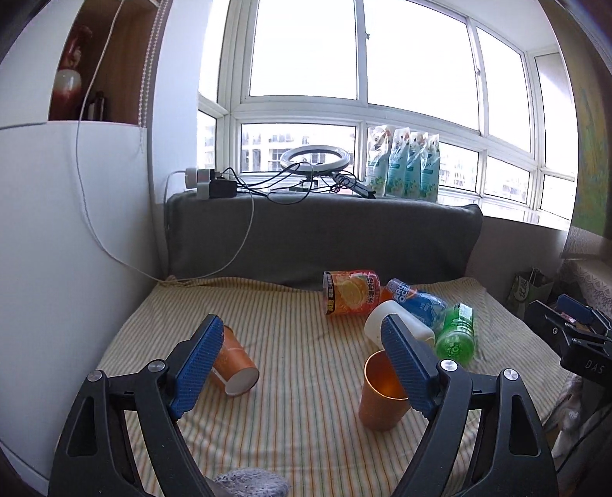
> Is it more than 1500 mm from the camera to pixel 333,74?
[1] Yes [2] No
[2]
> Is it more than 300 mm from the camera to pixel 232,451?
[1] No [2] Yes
[1]
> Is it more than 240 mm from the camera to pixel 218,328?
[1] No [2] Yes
[1]
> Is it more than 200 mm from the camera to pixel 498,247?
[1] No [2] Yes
[2]
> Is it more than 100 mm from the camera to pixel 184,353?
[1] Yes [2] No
[2]
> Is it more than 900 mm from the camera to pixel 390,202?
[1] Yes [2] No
[2]
